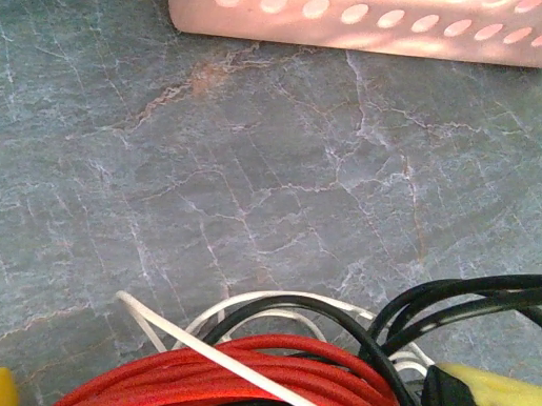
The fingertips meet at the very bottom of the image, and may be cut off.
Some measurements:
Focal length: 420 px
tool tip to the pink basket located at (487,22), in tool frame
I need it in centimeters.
9.7 centimetres right, then 7.6 centimetres up, then 9.8 centimetres forward
